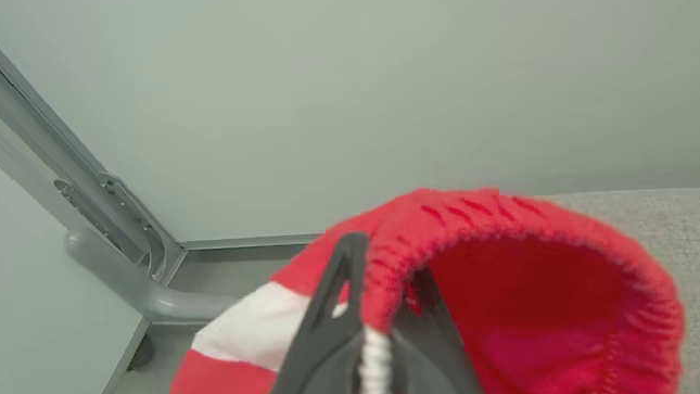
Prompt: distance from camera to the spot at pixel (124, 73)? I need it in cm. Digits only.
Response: 61.4

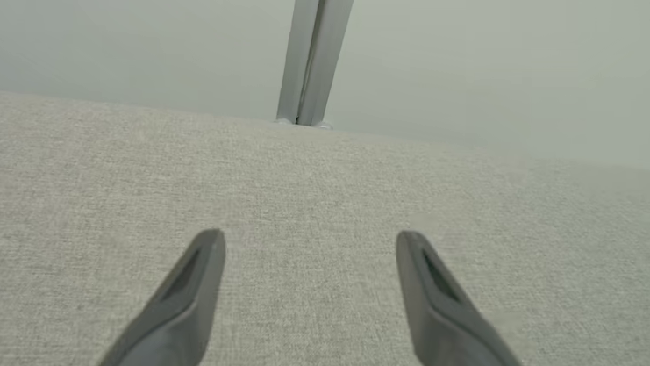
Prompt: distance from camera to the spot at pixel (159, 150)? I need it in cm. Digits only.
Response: 28.3

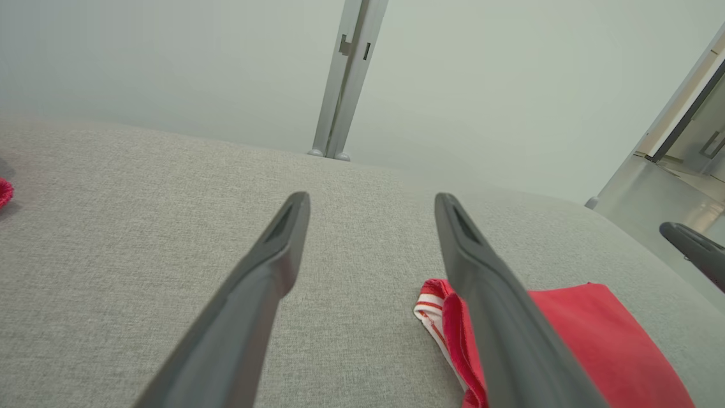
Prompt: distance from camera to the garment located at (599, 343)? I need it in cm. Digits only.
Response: 23.5

